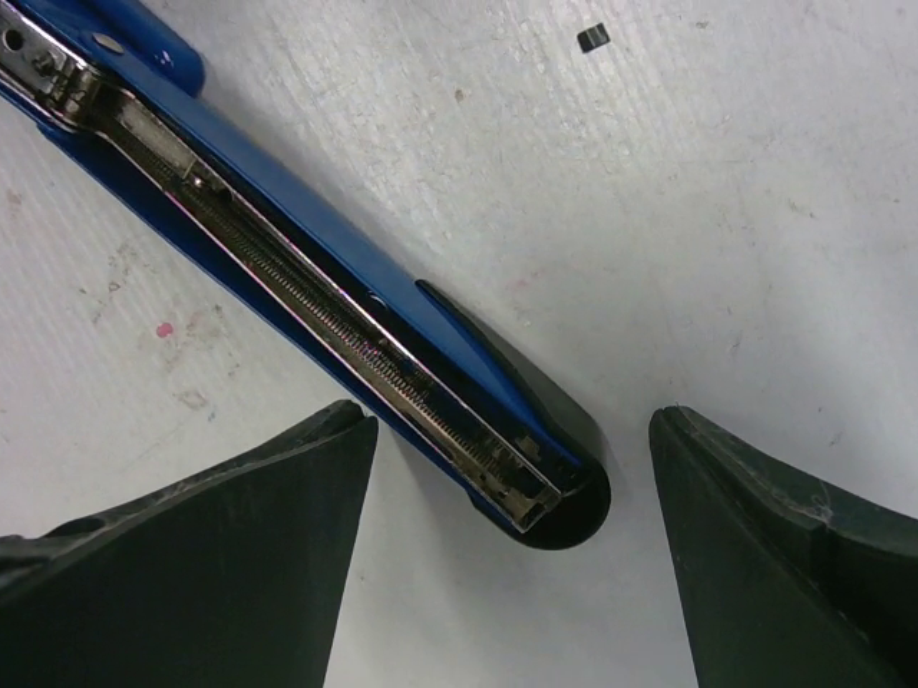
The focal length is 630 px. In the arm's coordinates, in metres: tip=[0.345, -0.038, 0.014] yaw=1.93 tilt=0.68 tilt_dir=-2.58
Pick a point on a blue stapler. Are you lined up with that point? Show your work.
Blue stapler: at (85, 60)
Going straight down, the gripper lands at: (509, 419)
Error right in the picture ≈ -0.086 m
Error up in the picture ≈ 0.080 m
Picture right, in the arm's axes = (cos(yaw), sin(yaw)) = (cos(1.93), sin(1.93)) = (-0.352, 0.936)
Picture up, in the arm's axes = (-sin(yaw), cos(yaw)) = (-0.936, -0.352)
Move = error right · picture right + error up · picture up = -0.086 · (-0.352, 0.936) + 0.080 · (-0.936, -0.352) = (-0.045, -0.109) m
Goal = tip + move = (0.345, -0.038) + (-0.045, -0.109) = (0.300, -0.147) m
Length of the move = √((-0.045)² + (-0.109)²) = 0.118 m
Lined up (within 0.02 m)? 0.118 ≥ 0.02, so no
